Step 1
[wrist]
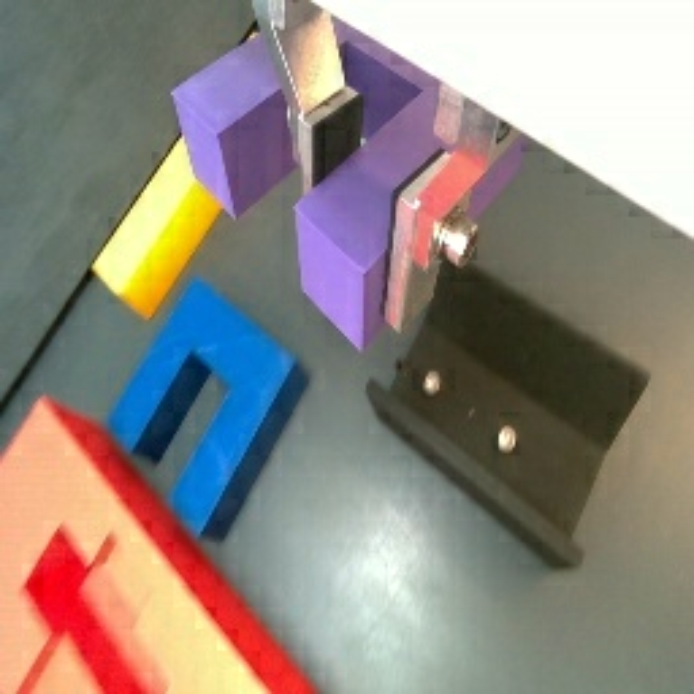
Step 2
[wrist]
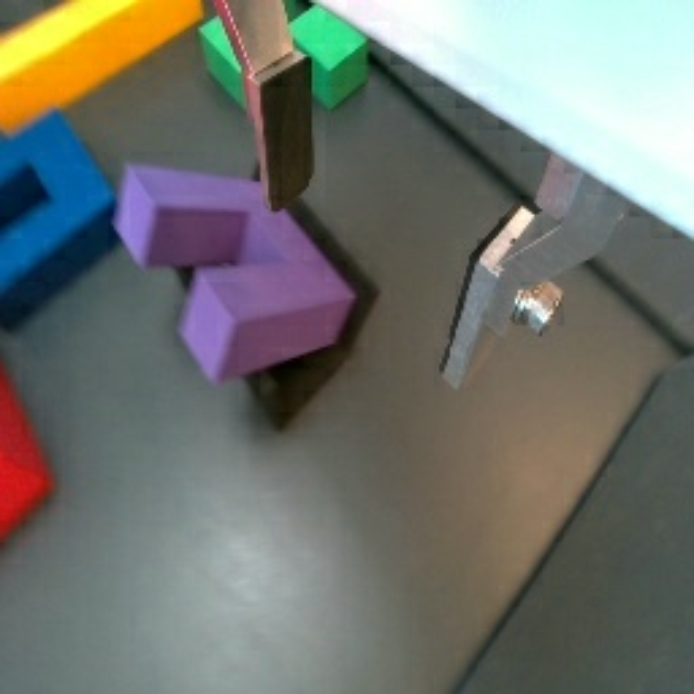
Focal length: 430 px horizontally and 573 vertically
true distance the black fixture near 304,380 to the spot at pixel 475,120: 0.216 m.
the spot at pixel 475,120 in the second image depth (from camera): 0.344 m.
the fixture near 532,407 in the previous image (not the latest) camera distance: 0.252 m.
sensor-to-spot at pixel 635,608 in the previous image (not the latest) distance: 0.219 m.
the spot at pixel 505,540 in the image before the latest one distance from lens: 0.242 m.
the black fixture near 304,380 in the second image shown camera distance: 0.276 m.
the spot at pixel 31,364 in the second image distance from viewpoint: 0.289 m.
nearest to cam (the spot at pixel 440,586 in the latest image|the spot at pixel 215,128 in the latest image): The spot at pixel 440,586 in the latest image.
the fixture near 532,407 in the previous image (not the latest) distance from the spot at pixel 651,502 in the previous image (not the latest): 0.071 m.
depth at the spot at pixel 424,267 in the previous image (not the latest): 0.125 m.
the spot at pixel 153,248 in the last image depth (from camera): 0.228 m.
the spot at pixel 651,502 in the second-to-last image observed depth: 0.230 m.
